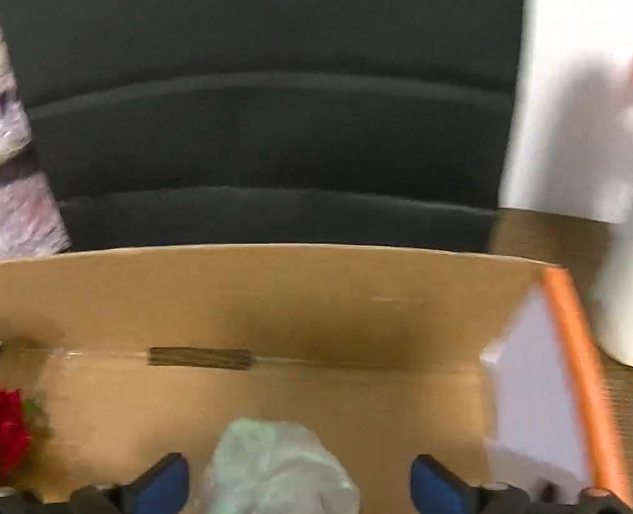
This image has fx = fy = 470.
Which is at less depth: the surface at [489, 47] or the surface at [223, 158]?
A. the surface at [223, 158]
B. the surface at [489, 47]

B

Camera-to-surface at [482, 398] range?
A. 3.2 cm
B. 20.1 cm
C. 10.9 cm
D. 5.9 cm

B

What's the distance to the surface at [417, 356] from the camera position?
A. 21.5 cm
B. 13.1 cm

A

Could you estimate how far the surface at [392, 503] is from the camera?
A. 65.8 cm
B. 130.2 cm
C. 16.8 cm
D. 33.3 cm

C

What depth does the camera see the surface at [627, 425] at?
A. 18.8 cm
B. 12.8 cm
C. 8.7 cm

A

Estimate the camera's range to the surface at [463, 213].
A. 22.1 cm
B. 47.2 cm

A

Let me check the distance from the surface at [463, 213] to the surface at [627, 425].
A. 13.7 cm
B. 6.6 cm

A

